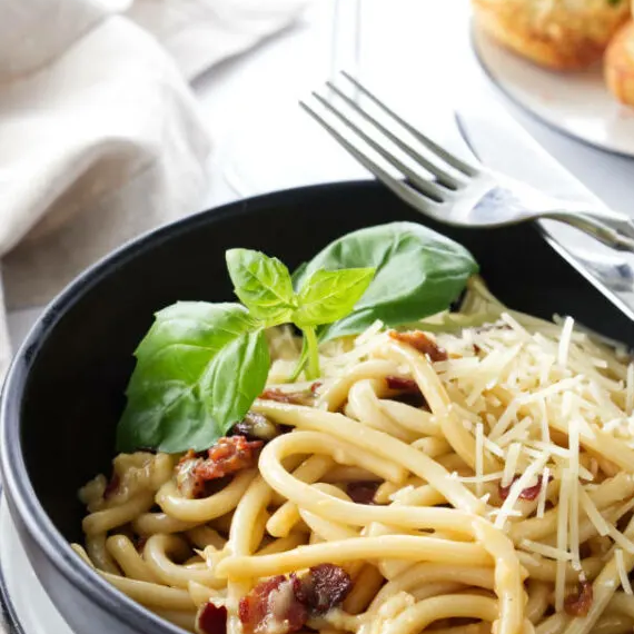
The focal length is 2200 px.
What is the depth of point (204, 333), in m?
0.61
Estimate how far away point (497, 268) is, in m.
0.69
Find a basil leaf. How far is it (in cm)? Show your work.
Position in the image: (397, 275)
Edge pixels: (297, 288), (477, 265)
Apparent size = sqrt((477 - 297)^2 + (288 - 265)^2) = 181 px
Real size: about 5.3 cm
Depth = focal length * real size / apparent size = 2200 * 5.3 / 181 = 64.4 cm
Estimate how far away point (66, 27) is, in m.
0.79
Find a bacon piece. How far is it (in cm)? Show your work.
Position in the image: (291, 601)
Edge pixels: (240, 623), (348, 576)
Apparent size = sqrt((348 - 240)^2 + (623 - 576)^2) = 118 px
Real size: about 3.0 cm
Depth = focal length * real size / apparent size = 2200 * 3.0 / 118 = 55.9 cm
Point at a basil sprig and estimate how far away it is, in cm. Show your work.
Position in the image: (315, 300)
Edge pixels: (120, 424), (447, 239)
Apparent size = sqrt((447 - 120)^2 + (424 - 239)^2) = 376 px
Real size: about 10.6 cm
Depth = focal length * real size / apparent size = 2200 * 10.6 / 376 = 62.0 cm
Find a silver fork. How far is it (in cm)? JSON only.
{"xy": [482, 185], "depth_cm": 69.0}
